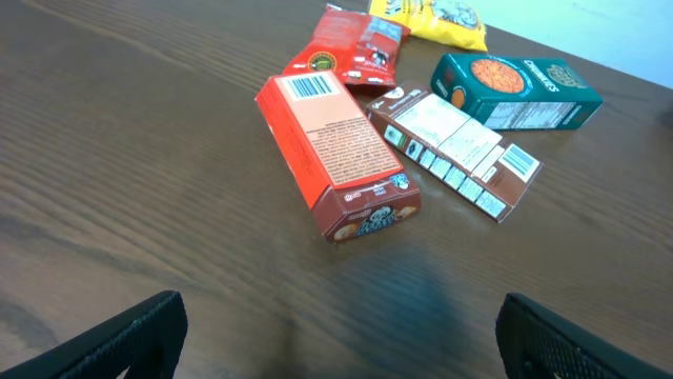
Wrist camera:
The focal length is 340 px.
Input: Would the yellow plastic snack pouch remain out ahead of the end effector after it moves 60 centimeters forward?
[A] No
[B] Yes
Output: A
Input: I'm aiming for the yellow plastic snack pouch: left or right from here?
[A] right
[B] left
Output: A
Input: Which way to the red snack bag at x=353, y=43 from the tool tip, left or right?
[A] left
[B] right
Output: B
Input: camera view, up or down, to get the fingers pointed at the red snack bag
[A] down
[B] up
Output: B
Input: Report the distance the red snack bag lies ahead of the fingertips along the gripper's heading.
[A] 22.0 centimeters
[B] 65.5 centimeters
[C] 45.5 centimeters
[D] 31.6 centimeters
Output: D
